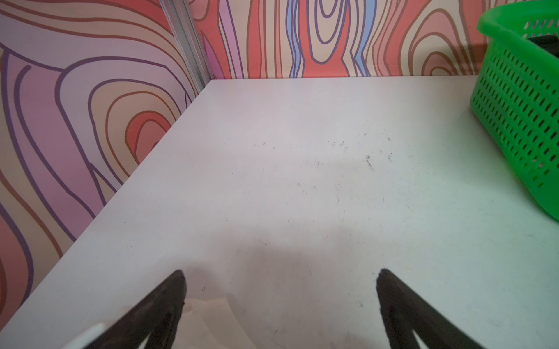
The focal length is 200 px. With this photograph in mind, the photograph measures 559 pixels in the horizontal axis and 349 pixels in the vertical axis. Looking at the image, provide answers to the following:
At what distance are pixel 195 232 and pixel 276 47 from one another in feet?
1.18

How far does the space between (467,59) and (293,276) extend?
1.486 ft

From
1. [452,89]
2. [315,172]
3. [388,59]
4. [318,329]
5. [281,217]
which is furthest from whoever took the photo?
[388,59]

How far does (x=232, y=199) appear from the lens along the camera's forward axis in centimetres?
22.0

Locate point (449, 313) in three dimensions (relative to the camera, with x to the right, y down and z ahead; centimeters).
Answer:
(11.8, 9.3, 13.7)

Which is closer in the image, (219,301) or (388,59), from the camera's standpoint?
(219,301)

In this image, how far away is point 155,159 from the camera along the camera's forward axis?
281 mm

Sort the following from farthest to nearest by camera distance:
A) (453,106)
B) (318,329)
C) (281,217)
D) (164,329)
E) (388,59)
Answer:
(388,59) > (453,106) > (281,217) > (318,329) > (164,329)

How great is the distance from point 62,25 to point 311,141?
1.058ft

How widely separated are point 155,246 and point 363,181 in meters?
0.23

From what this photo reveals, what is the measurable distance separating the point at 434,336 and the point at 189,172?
261mm

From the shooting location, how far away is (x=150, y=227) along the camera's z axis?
209 millimetres

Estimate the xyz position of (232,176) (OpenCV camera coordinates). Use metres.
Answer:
(-0.060, 0.005, 0.243)

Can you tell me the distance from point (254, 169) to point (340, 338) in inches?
6.79

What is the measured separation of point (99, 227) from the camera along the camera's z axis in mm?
217

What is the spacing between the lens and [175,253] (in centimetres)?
18.8

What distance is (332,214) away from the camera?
19.4cm

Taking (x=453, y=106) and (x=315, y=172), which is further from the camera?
(x=453, y=106)

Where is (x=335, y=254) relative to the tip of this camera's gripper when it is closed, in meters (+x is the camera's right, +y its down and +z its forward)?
(0.048, 0.017, 0.076)

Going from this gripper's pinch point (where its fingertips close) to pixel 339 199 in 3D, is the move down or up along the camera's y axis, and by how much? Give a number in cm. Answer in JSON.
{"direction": "up", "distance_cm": 2.4}

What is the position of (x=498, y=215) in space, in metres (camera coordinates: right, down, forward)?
(0.195, 0.037, 0.175)

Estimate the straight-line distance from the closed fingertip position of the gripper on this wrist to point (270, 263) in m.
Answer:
0.08

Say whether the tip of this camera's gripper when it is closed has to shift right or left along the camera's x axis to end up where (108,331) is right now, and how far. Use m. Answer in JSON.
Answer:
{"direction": "left", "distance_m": 0.054}

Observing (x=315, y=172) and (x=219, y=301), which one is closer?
(x=219, y=301)

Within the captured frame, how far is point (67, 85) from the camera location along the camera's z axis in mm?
235

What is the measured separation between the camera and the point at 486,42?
32.5cm

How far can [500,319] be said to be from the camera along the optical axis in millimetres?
132
